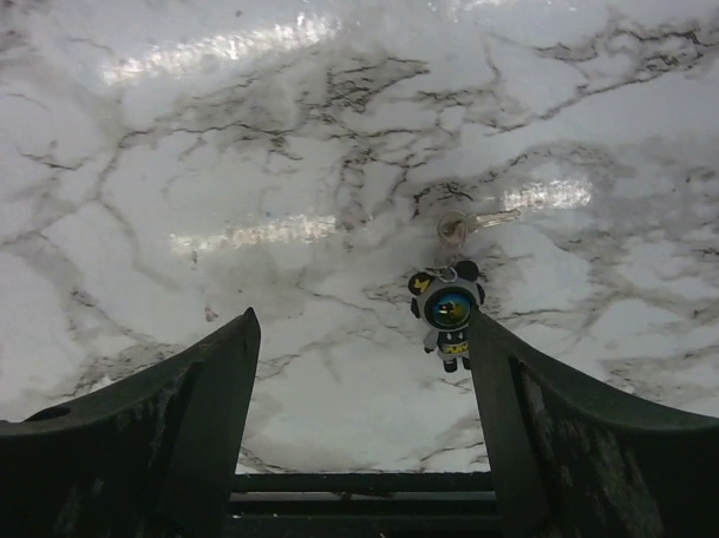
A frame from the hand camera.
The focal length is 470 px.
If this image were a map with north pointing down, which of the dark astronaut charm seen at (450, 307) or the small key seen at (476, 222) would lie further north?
the dark astronaut charm

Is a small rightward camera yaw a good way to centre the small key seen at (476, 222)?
yes

